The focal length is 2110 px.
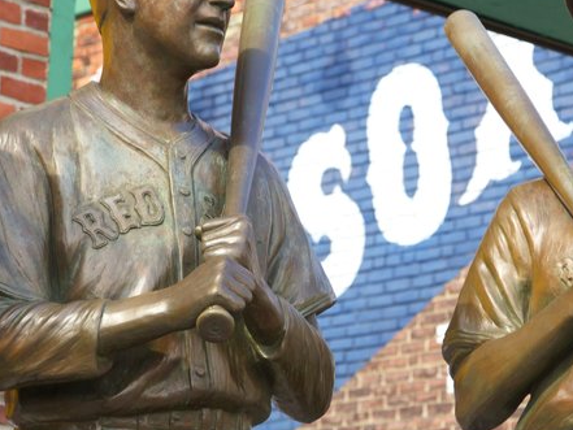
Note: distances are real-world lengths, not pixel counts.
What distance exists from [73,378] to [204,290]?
0.30 metres

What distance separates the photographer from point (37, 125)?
3930 millimetres

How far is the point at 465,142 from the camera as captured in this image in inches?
526

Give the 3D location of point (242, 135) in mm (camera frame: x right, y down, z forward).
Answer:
(-82, -148, 3951)

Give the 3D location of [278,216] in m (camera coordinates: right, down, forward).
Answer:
(-0.01, 0.00, 4.03)

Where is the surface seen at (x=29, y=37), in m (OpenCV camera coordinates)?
(-0.74, -0.51, 6.13)

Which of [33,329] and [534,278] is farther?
[534,278]

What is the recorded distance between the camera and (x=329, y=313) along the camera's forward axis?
45.2 ft

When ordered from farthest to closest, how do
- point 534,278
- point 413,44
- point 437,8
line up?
point 413,44, point 437,8, point 534,278

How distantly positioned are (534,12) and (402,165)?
563 centimetres

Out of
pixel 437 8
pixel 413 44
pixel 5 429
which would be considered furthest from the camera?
pixel 413 44

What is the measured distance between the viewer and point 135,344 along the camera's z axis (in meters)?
3.66

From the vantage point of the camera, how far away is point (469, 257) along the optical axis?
1300 cm

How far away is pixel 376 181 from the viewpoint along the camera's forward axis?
45.3 feet

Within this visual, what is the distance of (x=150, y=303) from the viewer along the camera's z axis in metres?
3.62

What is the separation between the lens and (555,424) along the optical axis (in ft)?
14.0

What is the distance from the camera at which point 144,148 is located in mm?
3939

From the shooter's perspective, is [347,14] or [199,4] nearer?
[199,4]

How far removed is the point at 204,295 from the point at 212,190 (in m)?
0.43

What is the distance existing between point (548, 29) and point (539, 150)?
4023 millimetres

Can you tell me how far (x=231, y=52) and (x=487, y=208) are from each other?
235 cm

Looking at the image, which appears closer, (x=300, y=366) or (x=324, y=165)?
(x=300, y=366)

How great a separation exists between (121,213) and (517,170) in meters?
9.37
